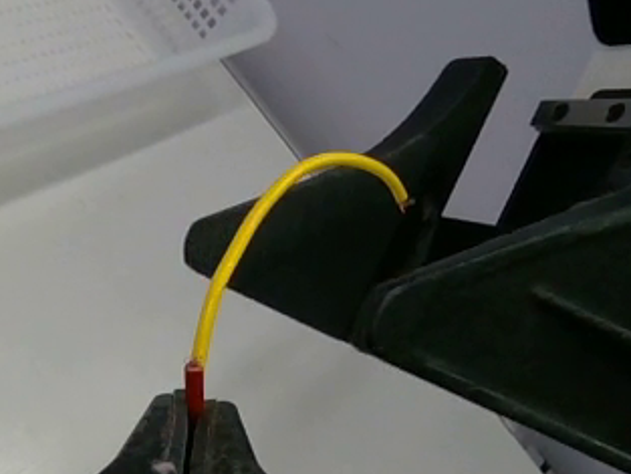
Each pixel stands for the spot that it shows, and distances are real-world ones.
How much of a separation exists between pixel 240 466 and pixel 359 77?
0.676m

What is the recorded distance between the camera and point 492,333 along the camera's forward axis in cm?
15.6

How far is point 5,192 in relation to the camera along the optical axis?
21.47 inches

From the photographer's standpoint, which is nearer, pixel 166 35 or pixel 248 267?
pixel 248 267

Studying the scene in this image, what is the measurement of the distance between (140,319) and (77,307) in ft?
0.154

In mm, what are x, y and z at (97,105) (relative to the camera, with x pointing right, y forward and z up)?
(-175, 631, 105)

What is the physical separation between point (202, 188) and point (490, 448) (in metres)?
0.340

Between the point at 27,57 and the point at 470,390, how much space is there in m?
0.558

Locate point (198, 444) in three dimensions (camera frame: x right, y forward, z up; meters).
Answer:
(-0.017, 0.112, -0.030)

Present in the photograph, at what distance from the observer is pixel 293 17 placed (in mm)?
771

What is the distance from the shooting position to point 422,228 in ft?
0.813

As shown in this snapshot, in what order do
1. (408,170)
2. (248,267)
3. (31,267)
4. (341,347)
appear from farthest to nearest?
1. (341,347)
2. (31,267)
3. (408,170)
4. (248,267)

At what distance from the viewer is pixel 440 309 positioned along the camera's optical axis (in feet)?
0.491

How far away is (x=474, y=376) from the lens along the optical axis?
0.155 m

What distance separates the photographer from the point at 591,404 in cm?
16.8

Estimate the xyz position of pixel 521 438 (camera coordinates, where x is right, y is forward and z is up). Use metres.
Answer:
(0.190, 0.741, -0.188)

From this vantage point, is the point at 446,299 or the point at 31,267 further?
the point at 31,267

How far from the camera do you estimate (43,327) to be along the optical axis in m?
0.506

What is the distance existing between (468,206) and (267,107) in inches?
8.64

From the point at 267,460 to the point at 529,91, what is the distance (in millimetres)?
364

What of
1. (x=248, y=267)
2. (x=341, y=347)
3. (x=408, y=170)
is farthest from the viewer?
(x=341, y=347)

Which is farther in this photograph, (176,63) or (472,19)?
(472,19)

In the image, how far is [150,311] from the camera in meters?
0.565
